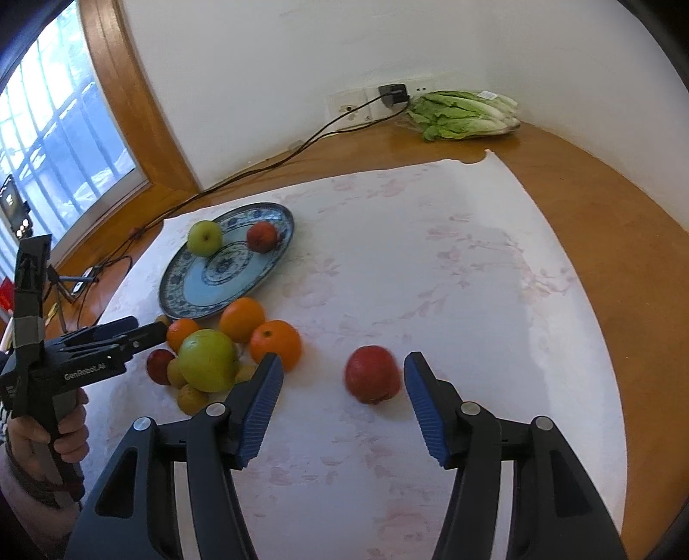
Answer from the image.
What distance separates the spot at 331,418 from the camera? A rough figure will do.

6 inches

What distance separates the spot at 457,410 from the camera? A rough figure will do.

3 inches

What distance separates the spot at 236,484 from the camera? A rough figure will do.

5 inches

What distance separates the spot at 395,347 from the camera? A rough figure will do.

7 inches

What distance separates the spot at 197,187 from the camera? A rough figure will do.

19 inches

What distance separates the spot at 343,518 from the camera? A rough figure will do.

4 inches

